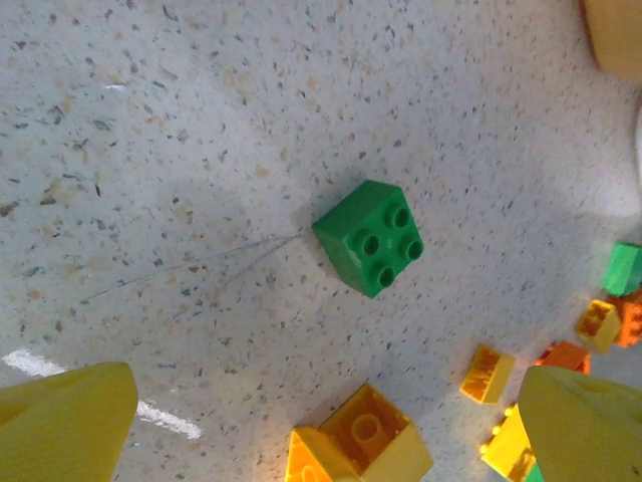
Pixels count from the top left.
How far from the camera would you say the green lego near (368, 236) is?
13.5 centimetres from the camera.
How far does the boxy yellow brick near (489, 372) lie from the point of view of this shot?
I'd estimate 23.2 centimetres.
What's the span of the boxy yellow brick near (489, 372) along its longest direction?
around 3.2 centimetres
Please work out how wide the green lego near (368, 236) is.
Close to 3.7 centimetres.
